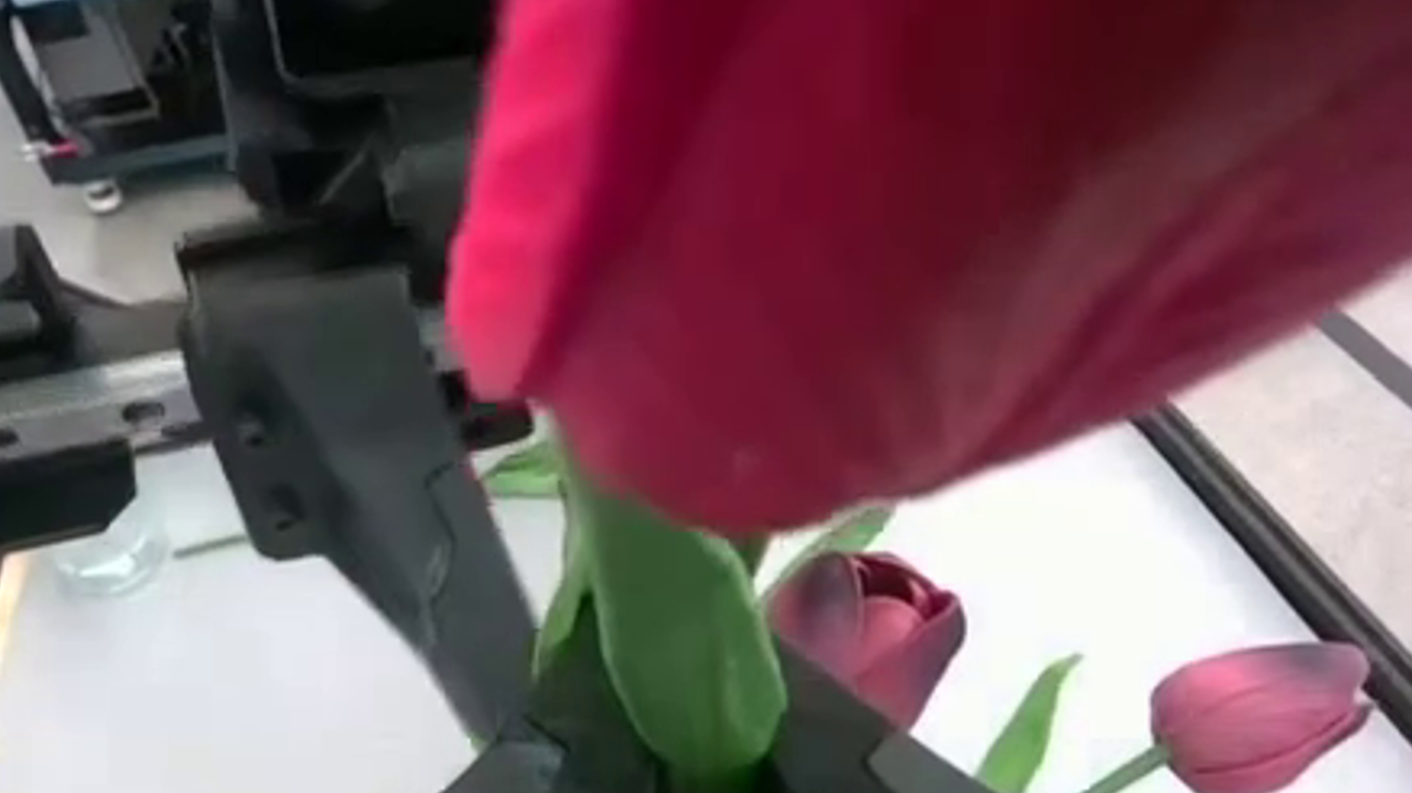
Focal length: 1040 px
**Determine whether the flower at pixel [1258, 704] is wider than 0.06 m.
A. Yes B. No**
B

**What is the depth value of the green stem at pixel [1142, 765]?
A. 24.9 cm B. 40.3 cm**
A

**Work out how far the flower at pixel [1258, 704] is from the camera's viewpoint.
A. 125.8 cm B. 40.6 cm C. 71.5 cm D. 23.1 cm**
D

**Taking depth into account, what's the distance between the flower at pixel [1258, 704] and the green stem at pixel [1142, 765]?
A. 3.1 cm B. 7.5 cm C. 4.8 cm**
A

